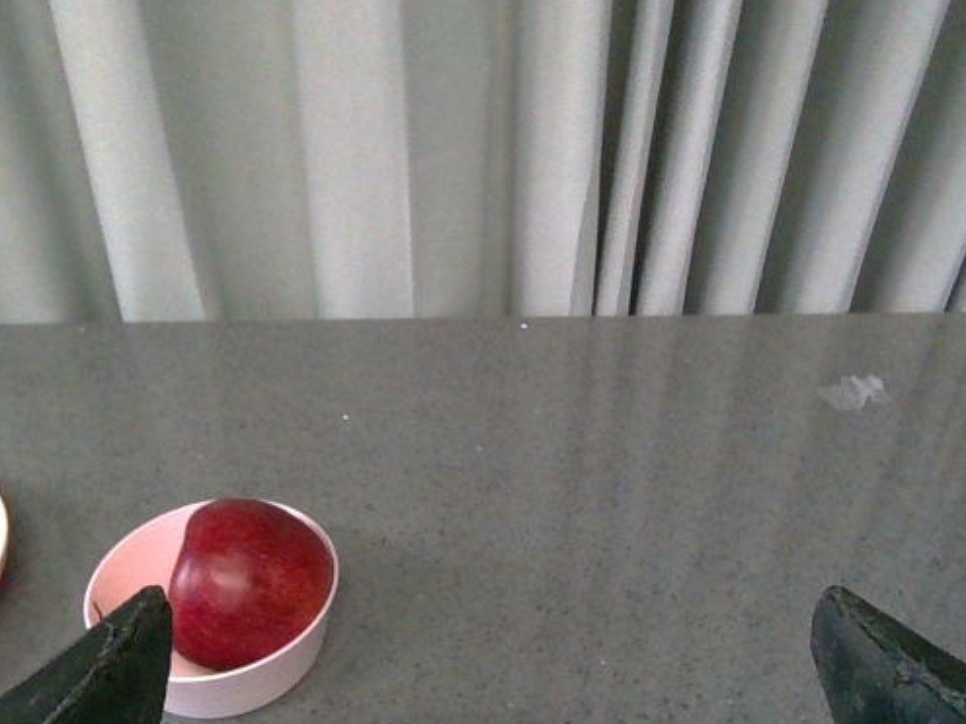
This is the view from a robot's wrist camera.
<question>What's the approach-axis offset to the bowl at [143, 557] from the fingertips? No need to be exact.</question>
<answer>roughly 25 centimetres</answer>
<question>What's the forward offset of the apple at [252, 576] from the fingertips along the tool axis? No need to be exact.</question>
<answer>roughly 19 centimetres</answer>
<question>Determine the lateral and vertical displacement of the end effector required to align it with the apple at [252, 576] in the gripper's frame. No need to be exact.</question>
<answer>left: 9 centimetres, then down: 16 centimetres</answer>
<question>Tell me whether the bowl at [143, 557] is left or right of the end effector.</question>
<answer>left</answer>
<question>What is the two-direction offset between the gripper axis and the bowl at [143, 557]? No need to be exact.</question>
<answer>left: 16 centimetres, then down: 20 centimetres</answer>
